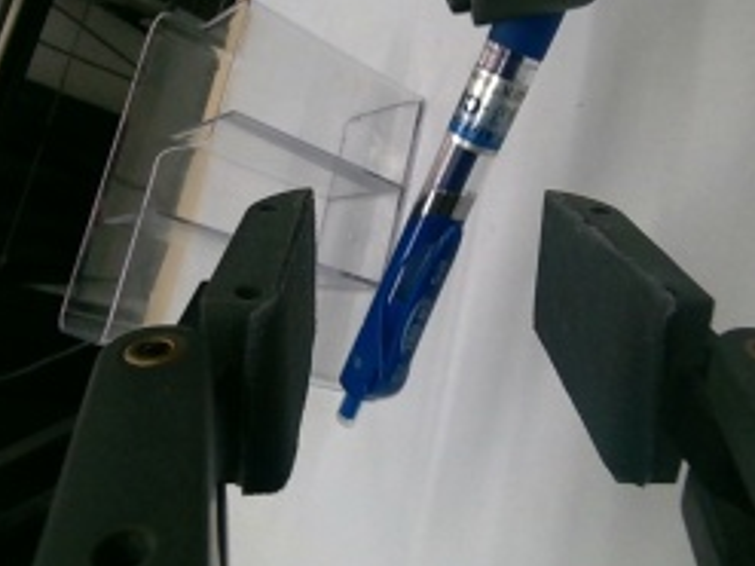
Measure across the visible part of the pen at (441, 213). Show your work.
Physical size ≈ 1.0 cm
Opposite edges: (417, 203), (462, 222)
Size in the image = √((462 − 417)² + (222 − 203)²) = 49 px
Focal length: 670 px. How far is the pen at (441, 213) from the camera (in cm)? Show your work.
Distance from the camera = focal length × physical size / size in the image = 670 × 1.0 / 49 = 13.7 cm
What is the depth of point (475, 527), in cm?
20.0
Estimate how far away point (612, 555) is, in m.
0.165
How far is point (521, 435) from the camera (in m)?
0.197
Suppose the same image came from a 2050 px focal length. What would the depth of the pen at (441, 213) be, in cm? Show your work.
Distance from the camera = focal length × physical size / size in the image = 2050 × 1.0 / 49 = 41.8 cm
